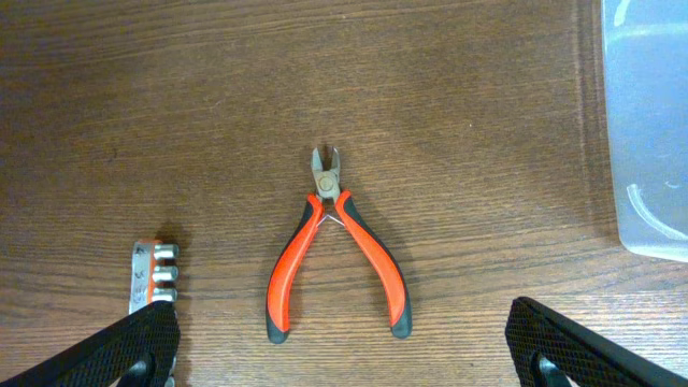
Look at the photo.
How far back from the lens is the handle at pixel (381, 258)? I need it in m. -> 0.180 m
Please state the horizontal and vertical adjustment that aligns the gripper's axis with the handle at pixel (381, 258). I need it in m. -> right 0.019 m; down 0.037 m
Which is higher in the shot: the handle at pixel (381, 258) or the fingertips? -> the handle at pixel (381, 258)
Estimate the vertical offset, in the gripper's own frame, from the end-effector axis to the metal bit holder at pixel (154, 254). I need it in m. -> down 0.045 m
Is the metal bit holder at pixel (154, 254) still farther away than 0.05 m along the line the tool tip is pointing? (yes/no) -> yes
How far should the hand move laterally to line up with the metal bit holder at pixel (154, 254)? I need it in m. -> left 0.108 m
